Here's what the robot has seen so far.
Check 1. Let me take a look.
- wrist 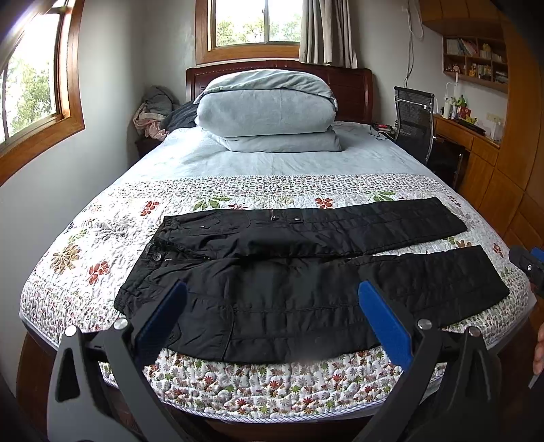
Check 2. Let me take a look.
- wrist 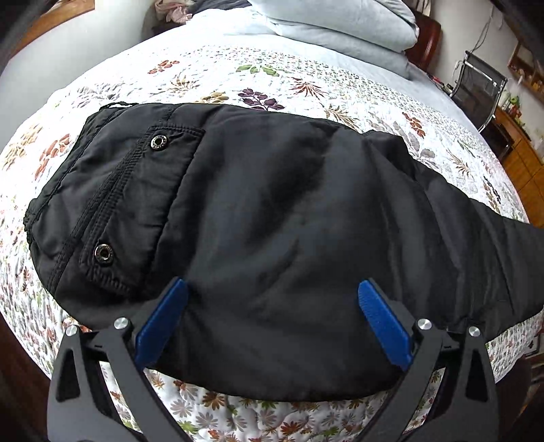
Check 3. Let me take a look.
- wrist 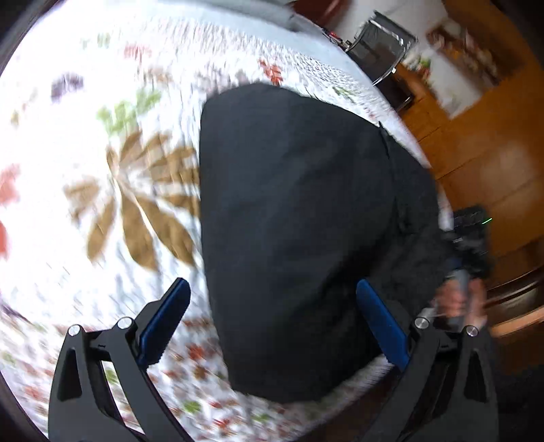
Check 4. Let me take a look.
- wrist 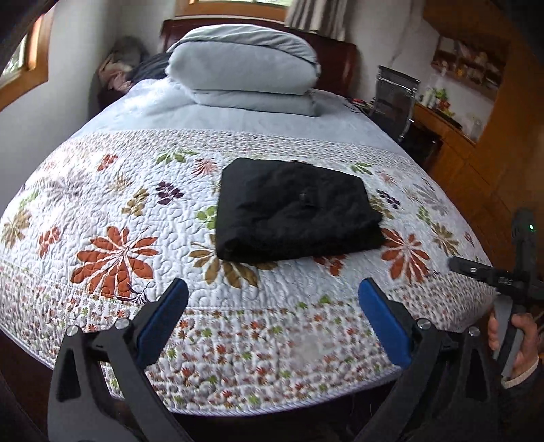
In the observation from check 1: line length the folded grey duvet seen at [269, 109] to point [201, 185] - 50 cm
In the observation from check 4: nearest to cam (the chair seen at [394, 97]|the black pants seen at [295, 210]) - the black pants
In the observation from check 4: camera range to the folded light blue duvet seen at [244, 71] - 73 cm
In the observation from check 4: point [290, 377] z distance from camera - 23 cm
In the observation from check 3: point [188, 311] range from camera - 12 cm
